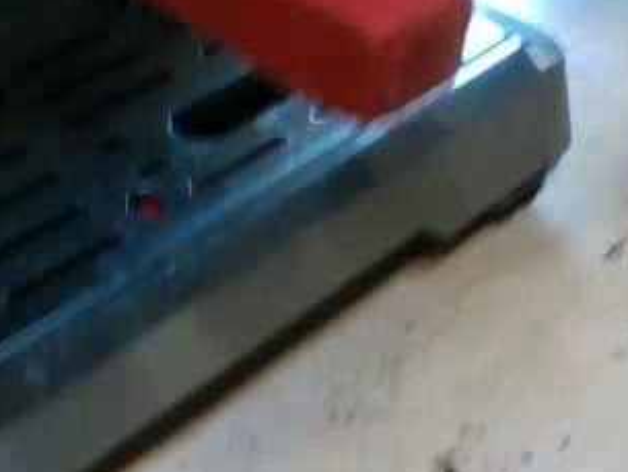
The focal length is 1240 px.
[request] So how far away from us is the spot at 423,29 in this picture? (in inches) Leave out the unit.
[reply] 6.1
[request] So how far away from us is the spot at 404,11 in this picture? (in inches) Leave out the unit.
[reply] 6.0
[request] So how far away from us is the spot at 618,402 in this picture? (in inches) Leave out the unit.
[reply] 14.3
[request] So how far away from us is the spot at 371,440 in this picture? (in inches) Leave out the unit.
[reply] 13.7
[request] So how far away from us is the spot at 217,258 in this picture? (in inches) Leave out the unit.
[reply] 12.7
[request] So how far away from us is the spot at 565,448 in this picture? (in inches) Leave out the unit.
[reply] 13.7
